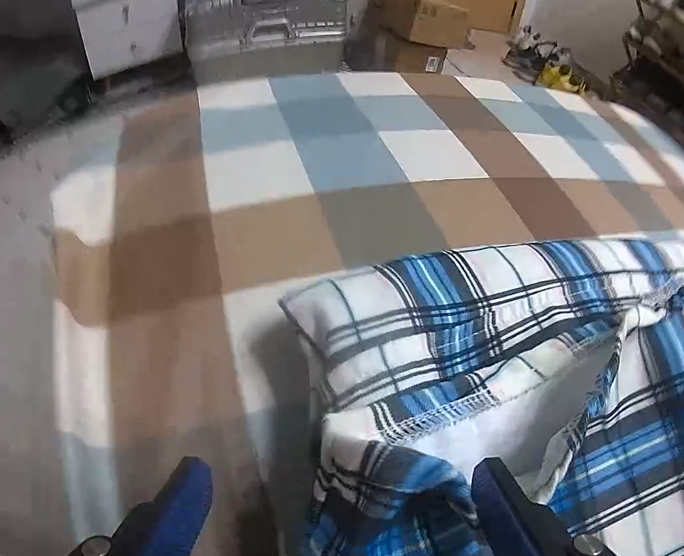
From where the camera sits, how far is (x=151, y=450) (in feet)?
0.520

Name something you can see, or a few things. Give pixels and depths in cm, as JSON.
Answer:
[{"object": "silver suitcase", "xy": [267, 27], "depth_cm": 107.2}, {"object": "checked bed cover", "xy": [340, 170], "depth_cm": 26.8}]

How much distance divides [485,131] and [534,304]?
0.639 ft

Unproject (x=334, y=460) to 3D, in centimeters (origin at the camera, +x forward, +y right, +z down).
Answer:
(12.8, -0.2, 6.1)

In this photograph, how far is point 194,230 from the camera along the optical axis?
233 millimetres

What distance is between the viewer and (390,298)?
17.0cm

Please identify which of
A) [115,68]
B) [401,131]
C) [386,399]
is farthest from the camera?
[115,68]

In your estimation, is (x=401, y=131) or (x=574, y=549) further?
(x=401, y=131)

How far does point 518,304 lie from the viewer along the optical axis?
0.178 meters

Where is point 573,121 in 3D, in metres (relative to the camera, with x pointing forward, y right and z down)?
(0.354, 0.234, -0.173)

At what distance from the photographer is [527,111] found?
1.148ft

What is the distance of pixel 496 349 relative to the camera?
16.9 cm

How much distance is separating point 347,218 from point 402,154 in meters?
0.079

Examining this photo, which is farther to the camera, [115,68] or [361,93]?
[115,68]

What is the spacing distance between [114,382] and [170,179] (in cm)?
14.7

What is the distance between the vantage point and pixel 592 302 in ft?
0.603

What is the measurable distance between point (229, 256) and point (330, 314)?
8.5cm

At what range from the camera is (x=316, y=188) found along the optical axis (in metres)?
0.256
